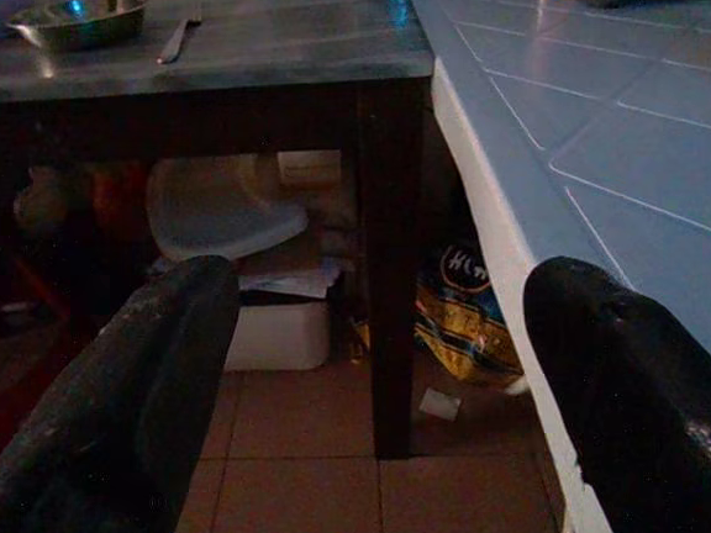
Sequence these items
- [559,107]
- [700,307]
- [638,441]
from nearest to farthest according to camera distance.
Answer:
[638,441] → [700,307] → [559,107]

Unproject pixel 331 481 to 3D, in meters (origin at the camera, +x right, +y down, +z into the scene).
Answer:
(-0.040, 0.358, 0.837)

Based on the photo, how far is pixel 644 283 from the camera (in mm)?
178

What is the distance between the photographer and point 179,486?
0.072 metres

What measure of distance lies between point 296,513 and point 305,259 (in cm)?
42.0

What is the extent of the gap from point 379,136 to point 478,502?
0.633 metres

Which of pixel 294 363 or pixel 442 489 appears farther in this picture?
pixel 294 363

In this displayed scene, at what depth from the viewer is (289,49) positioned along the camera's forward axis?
44.2 cm

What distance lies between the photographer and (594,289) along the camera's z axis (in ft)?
0.274

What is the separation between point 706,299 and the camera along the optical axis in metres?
0.170

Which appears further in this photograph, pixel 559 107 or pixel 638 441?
pixel 559 107

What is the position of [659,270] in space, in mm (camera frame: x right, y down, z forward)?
(111, 2, 182)

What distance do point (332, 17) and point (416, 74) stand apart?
0.176m

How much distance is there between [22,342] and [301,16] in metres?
0.943

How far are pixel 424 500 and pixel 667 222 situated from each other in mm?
727

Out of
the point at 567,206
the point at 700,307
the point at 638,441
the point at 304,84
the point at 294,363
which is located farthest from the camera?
the point at 294,363

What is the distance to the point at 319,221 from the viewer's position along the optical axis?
98.3 centimetres

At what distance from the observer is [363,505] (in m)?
0.810

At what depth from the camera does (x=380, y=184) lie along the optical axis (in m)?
0.501

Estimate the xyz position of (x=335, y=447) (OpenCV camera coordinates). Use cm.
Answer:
(-3.5, 31.6, 88.0)

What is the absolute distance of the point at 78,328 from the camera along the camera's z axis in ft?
3.204

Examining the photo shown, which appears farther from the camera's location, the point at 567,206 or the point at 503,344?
the point at 503,344

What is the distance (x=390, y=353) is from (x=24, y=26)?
550 mm
